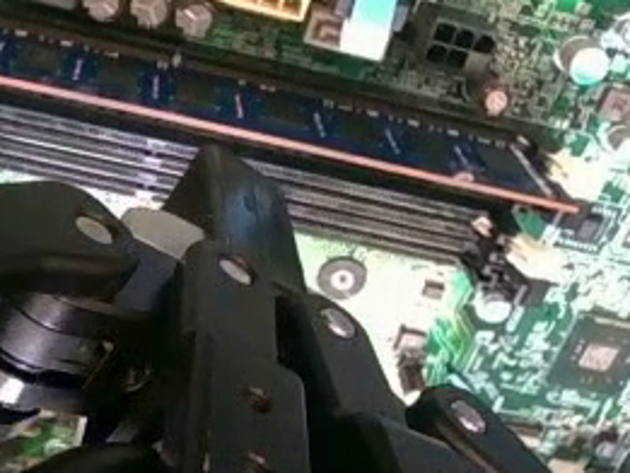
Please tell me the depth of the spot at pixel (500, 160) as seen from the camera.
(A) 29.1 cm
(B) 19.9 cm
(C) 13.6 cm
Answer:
(B) 19.9 cm
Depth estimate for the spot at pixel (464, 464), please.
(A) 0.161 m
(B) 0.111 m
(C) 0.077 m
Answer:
(B) 0.111 m
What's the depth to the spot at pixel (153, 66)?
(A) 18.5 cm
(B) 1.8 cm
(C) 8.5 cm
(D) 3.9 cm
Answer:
(A) 18.5 cm
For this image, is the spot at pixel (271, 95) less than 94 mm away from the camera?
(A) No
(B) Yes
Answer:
(A) No
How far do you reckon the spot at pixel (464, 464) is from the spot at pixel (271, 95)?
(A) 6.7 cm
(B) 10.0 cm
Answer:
(B) 10.0 cm
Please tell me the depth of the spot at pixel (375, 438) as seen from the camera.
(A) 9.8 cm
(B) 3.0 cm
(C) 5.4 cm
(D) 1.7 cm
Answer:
(A) 9.8 cm
